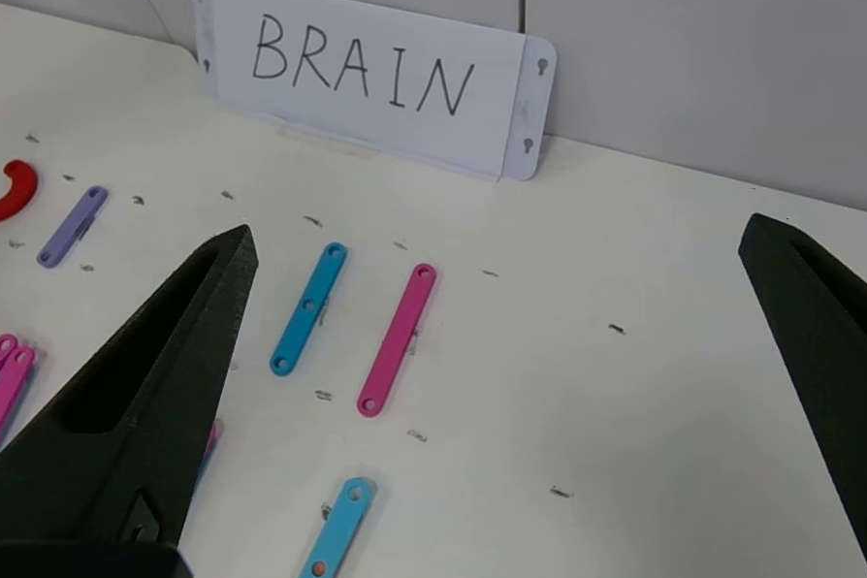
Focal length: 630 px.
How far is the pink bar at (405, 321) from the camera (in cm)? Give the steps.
Physical size ~ 12.8 cm
Opposite edges: (365, 415), (429, 265)
Size in pixels = sqrt((429 - 365)**2 + (415 - 265)**2) = 163 px
Depth = focal length * physical size / size in pixels = 630 * 12.8 / 163 = 49.5 cm
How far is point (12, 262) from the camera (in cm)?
55.5
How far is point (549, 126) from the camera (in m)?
0.561
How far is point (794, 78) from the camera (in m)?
0.438
